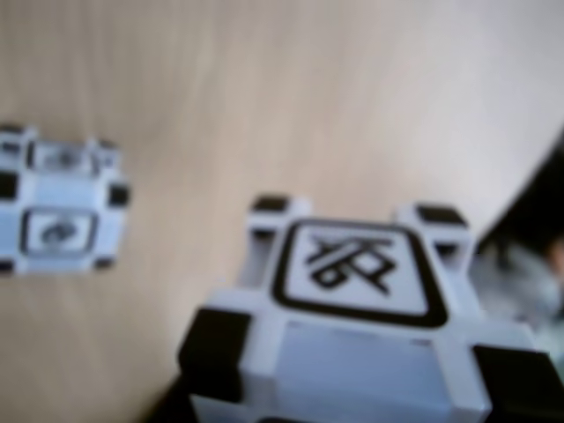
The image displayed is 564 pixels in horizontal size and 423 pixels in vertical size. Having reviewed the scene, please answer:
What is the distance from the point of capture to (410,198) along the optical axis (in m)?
0.175

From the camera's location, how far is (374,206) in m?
0.188

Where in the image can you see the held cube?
[352,327]

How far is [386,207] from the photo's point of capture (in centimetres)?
18.4

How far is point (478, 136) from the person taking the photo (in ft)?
0.505
